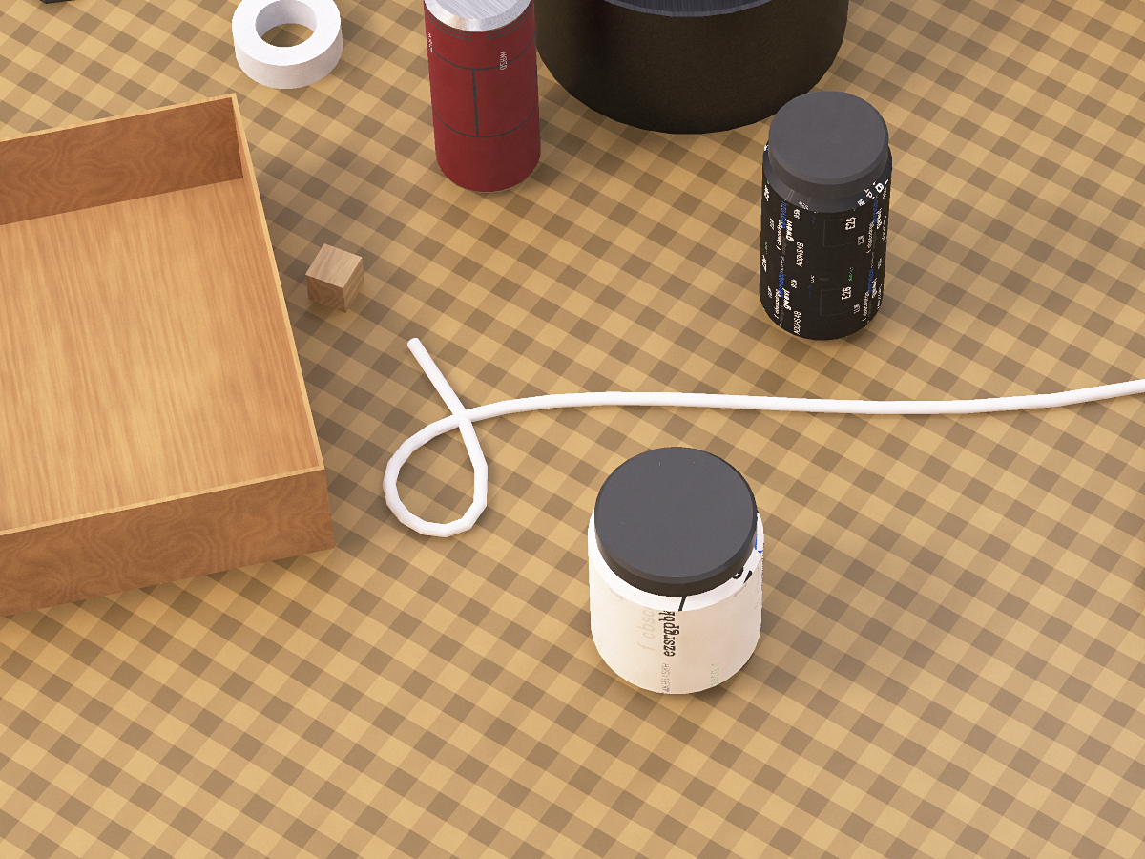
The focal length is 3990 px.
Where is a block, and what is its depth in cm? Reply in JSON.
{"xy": [335, 278], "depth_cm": 195.1}
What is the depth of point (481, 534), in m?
1.890
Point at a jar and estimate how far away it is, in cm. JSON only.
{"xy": [676, 570], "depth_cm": 176.0}
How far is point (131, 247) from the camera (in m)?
1.986
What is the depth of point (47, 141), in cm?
195.1
